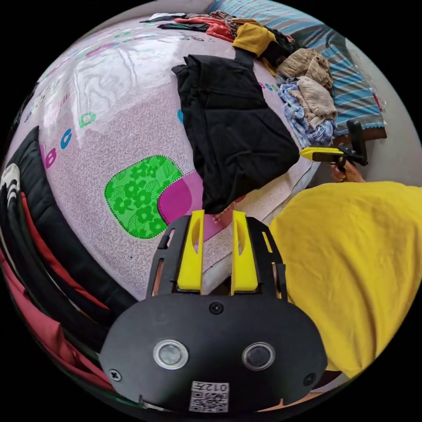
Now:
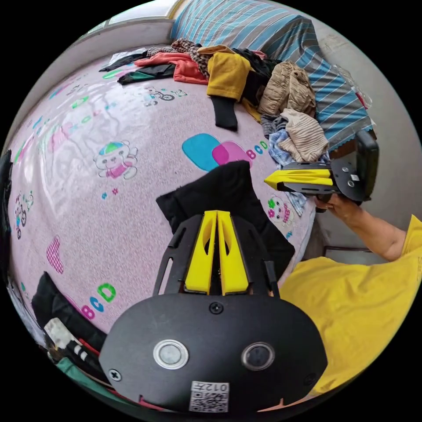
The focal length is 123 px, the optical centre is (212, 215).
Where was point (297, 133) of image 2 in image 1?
[306, 88]
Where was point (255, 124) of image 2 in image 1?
[269, 75]
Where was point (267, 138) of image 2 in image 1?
[279, 86]
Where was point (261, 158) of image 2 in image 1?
[269, 92]
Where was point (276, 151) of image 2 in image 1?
[285, 94]
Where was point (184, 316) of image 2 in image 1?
on the gripper
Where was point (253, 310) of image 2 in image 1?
on the gripper
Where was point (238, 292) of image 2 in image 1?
on the gripper
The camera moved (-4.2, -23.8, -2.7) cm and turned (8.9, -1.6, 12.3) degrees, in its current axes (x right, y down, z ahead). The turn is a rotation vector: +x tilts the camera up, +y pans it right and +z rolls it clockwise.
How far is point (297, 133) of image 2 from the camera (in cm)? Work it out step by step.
Match in image 1: (306, 88)
Lens distortion: too large to triangulate
Estimated depth ≈ 33.4 cm
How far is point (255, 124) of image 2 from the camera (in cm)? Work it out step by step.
Match in image 1: (269, 75)
Lens distortion: too large to triangulate
Estimated depth ≈ 40.4 cm
